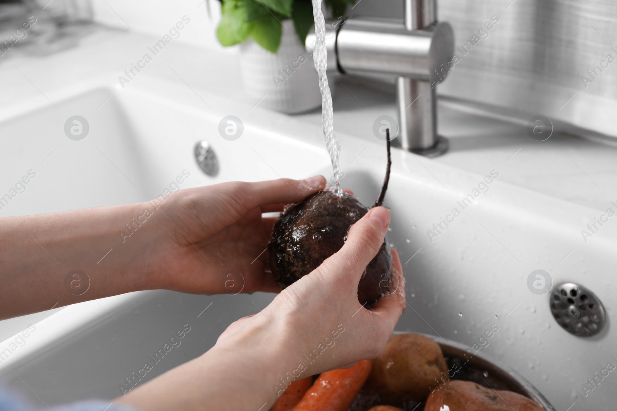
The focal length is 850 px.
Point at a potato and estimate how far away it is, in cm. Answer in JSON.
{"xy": [407, 368], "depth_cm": 67.7}
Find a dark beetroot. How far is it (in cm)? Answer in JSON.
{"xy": [326, 238], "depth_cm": 64.1}
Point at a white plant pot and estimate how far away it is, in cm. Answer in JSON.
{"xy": [280, 75], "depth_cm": 94.0}
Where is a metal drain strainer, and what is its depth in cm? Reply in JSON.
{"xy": [577, 310], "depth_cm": 69.2}
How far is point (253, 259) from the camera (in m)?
0.76
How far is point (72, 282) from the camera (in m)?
0.69
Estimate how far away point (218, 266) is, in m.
0.74
